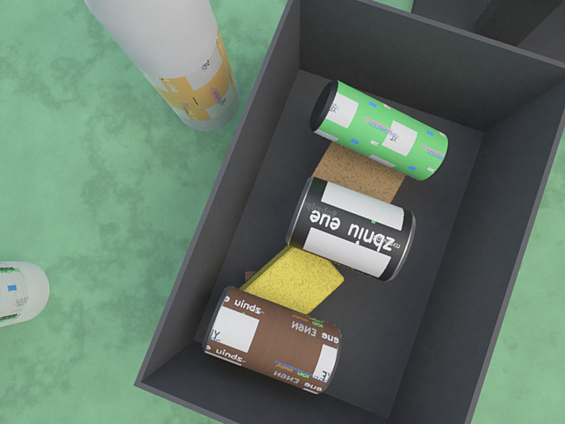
how far away is the point at (286, 208) from the camera in this shot

50.4 centimetres.

Find the distance between the sponge at (294, 280) and the can at (273, 340).

8.3 centimetres.

depth of the point at (118, 0)

27.3 centimetres.

is the sponge at (294, 280) further away than 90 centimetres from cam
Return a boolean.

False

What is the Euclidean distance between the point at (251, 140) and the point at (349, 344)?

27.0 centimetres.

Estimate depth: the can at (273, 340).

35.8 centimetres.

For this image, determine the depth of the point at (444, 243).

49.2 centimetres.

What's the depth to the point at (489, 227)?

39.4 centimetres.

